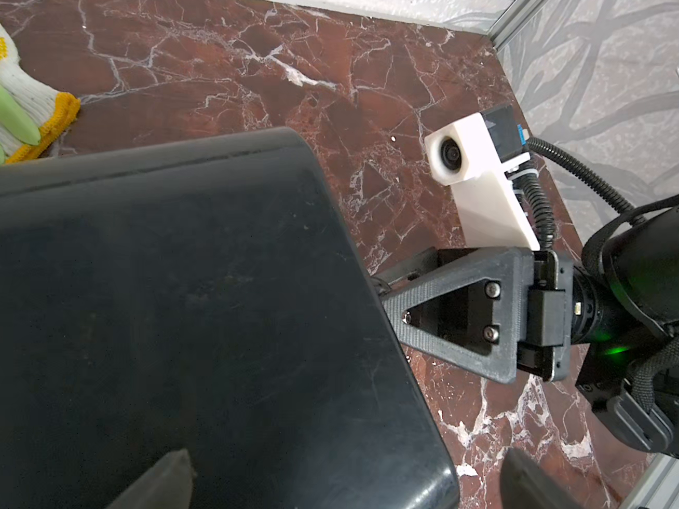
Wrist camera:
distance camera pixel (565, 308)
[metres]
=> 0.176
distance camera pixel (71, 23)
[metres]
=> 0.323
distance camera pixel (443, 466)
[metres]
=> 0.140
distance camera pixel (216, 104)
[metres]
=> 0.362
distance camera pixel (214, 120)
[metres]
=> 0.355
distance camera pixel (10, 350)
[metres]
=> 0.093
